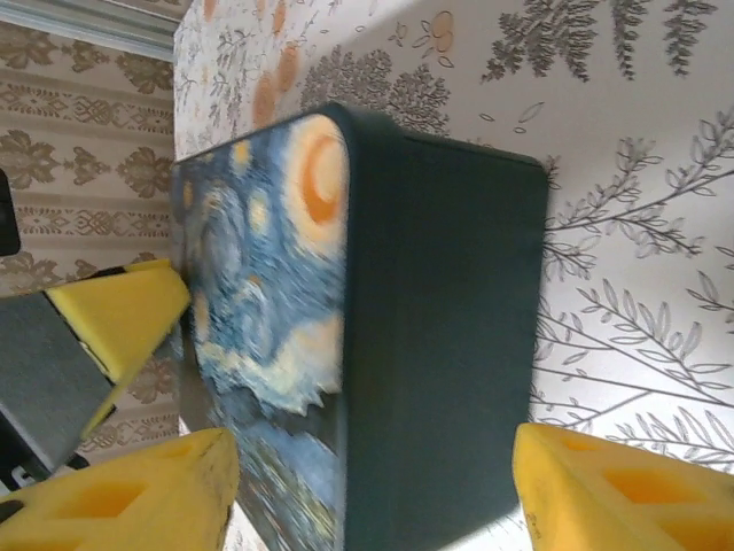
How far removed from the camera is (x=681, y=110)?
10.9 centimetres

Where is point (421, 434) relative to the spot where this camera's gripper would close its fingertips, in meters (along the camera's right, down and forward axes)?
(0.012, 0.005, 0.021)

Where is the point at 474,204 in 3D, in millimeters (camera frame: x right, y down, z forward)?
(27, -18, 117)

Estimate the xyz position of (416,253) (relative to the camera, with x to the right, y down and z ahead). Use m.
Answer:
(0.011, -0.005, 0.106)

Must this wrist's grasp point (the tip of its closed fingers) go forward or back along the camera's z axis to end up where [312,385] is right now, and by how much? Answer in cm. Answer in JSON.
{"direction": "forward", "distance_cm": 1.8}

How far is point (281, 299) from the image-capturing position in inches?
4.80

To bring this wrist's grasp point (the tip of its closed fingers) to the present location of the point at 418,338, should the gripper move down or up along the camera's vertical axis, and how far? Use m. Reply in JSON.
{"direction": "up", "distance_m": 0.020}

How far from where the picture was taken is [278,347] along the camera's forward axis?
0.125 m

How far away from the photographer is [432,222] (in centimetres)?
10.8

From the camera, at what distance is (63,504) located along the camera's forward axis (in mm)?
64

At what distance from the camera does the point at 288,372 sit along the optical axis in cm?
12.1

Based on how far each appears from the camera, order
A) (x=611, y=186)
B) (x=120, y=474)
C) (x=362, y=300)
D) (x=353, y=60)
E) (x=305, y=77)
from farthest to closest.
(x=305, y=77), (x=353, y=60), (x=611, y=186), (x=362, y=300), (x=120, y=474)

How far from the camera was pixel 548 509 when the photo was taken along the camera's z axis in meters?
0.078

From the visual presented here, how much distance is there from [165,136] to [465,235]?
2.016 ft

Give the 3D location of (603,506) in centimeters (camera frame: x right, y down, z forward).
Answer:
(3.2, 3.1, 6.0)

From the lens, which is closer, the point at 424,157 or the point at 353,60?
the point at 424,157

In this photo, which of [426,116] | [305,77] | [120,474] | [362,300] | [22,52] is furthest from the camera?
[22,52]

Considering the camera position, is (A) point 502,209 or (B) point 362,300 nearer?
(B) point 362,300

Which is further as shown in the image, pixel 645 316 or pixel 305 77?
pixel 305 77

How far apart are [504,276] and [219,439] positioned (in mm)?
85

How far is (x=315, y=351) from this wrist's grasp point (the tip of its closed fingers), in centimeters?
2.7

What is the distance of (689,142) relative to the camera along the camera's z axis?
108mm

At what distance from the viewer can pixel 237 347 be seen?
15.1cm

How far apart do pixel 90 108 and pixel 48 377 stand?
1.818ft

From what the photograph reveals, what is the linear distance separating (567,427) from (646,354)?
0.034 meters

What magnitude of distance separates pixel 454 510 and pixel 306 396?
0.184ft

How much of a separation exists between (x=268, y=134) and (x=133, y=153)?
1.858 ft
